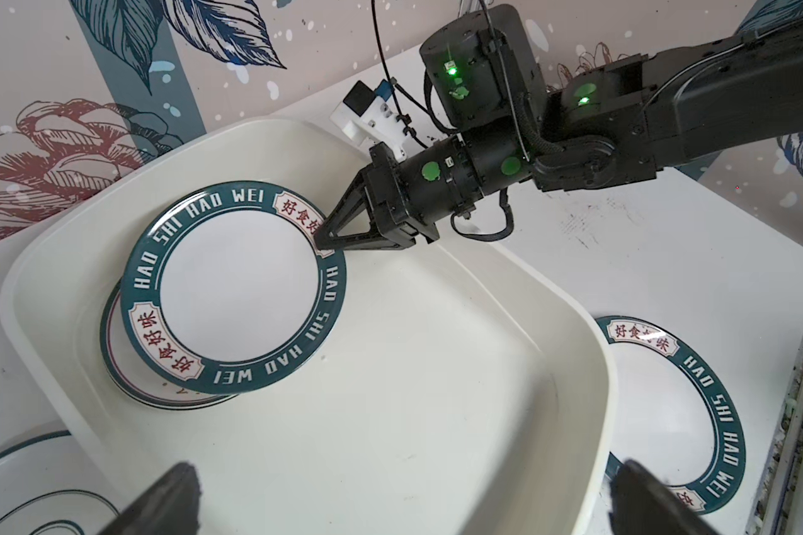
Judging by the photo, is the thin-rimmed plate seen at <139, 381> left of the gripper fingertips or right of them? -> left
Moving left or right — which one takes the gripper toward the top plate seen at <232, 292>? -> left
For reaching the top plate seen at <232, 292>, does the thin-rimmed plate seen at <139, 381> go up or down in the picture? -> up
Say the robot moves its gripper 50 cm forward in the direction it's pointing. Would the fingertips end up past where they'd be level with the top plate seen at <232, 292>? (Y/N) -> Y
